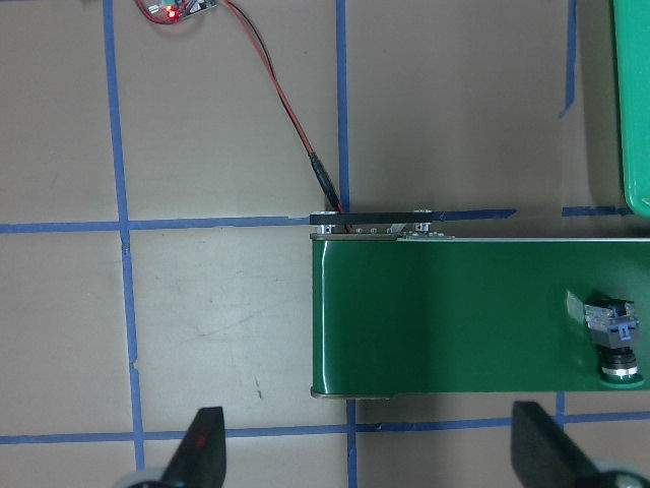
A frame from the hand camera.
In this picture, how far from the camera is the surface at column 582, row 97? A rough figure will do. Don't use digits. Fifty centimetres
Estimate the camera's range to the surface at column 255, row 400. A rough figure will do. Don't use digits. Fifty-three centimetres
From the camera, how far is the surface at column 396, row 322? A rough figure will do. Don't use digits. Forty-five centimetres
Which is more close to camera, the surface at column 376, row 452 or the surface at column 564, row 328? The surface at column 564, row 328
